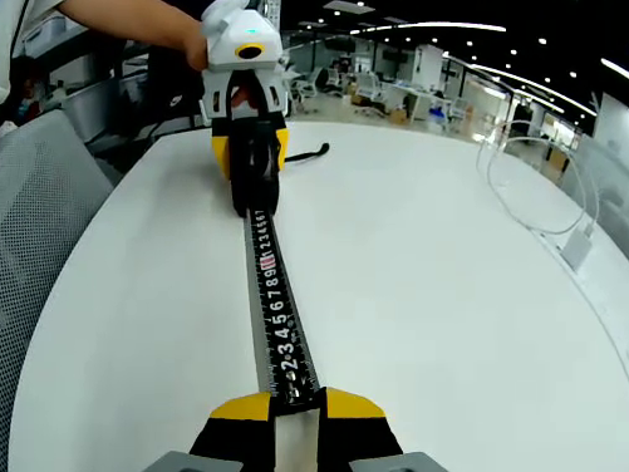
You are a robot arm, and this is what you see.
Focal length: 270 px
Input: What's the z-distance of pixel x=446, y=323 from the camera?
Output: 166 millimeters
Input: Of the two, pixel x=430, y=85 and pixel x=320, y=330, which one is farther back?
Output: Pixel x=430, y=85
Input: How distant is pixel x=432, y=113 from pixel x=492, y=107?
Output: 1477 millimeters
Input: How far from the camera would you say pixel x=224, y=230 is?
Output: 229 millimeters
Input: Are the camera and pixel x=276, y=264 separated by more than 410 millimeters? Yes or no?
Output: No
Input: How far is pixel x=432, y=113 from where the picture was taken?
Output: 4202 millimeters
